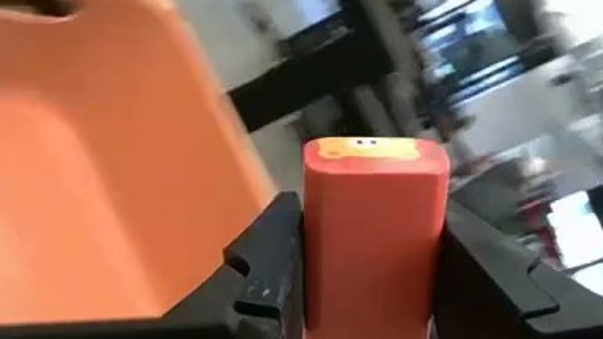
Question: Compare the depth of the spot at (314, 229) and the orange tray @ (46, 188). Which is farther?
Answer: the orange tray @ (46, 188)

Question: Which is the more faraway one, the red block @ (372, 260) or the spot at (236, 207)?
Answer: the spot at (236, 207)

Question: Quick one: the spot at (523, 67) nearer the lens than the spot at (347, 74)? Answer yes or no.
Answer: no

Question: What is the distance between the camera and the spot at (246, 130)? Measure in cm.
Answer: 93.9 cm

